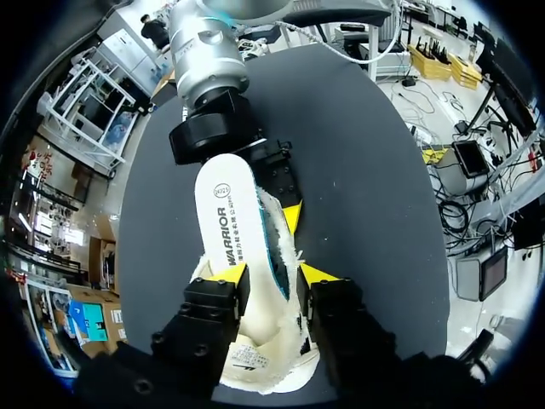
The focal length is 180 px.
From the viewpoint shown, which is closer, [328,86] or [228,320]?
[228,320]

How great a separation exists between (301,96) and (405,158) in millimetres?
211

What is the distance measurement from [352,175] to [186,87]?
0.236m

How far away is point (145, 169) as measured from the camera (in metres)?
0.390

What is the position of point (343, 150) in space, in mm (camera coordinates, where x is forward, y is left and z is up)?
(235, -98, 70)

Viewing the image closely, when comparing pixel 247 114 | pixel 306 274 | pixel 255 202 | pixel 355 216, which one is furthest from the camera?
pixel 355 216

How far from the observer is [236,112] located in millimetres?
165

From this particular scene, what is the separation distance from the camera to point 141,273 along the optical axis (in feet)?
0.935

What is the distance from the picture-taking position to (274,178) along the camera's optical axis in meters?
0.196

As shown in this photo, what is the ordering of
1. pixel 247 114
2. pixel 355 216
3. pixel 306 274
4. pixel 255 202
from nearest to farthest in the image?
pixel 306 274
pixel 255 202
pixel 247 114
pixel 355 216

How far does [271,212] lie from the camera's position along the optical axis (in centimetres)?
18.5

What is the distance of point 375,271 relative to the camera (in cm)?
17.5

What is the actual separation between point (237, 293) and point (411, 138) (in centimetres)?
30.0

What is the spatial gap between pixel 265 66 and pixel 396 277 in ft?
1.697

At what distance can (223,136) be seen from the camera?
0.467 feet

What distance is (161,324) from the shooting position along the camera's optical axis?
234mm

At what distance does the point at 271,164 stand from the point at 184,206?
7.63 inches

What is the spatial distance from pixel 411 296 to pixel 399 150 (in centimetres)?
20.1

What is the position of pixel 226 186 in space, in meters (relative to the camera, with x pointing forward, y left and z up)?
(0.137, 0.037, 0.011)

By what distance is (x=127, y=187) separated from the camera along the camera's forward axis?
1.333ft

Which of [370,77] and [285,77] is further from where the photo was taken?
[370,77]

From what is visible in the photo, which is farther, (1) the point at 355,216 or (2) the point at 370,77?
(2) the point at 370,77

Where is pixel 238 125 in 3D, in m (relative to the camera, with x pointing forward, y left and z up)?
(0.160, 0.035, 0.071)
